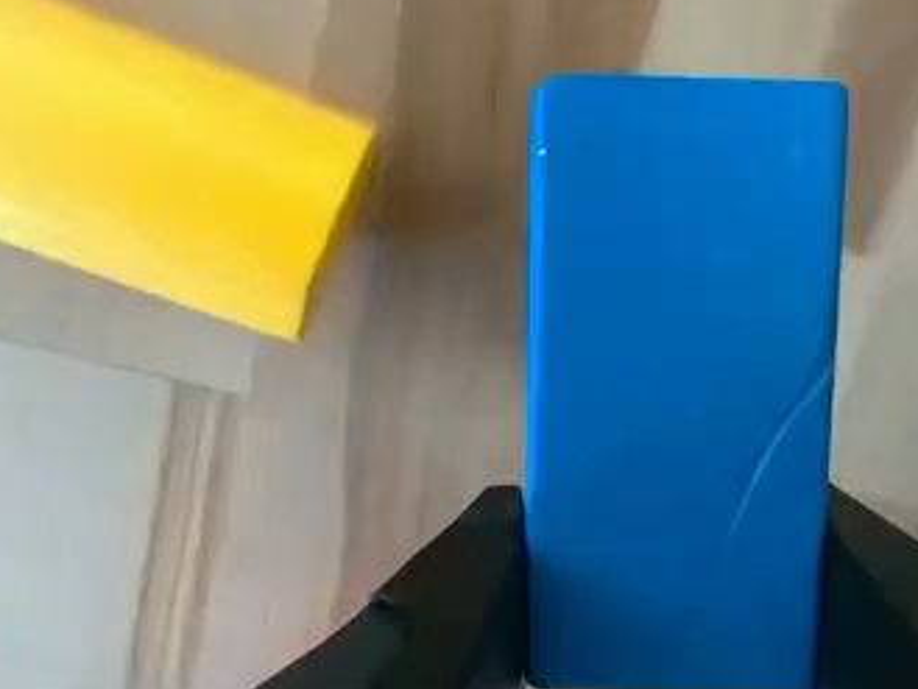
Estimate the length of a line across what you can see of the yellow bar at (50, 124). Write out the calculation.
Real size ≈ 3.0 cm
Edges: (5, 243), (93, 13)
Size in pixels = √((93 − 5)² + (243 − 13)²) = 246 px
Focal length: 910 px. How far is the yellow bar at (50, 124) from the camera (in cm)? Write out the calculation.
Distance from the camera = focal length × real size ÷ size in pixels = 910 × 3.0 ÷ 246 = 11.1 cm
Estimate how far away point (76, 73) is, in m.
0.11
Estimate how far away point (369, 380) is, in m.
0.15
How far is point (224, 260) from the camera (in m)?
0.11
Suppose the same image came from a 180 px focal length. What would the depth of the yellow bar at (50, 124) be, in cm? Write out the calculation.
Distance from the camera = focal length × real size ÷ size in pixels = 180 × 3.0 ÷ 246 = 2.2 cm
